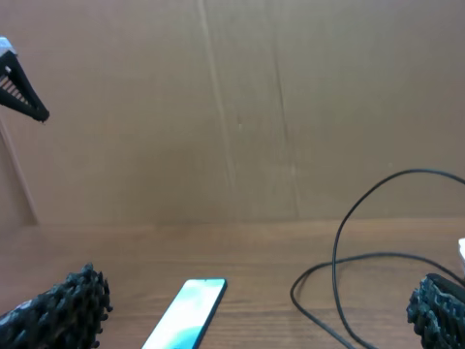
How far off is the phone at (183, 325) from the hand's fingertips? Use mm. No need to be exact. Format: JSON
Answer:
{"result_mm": 395}
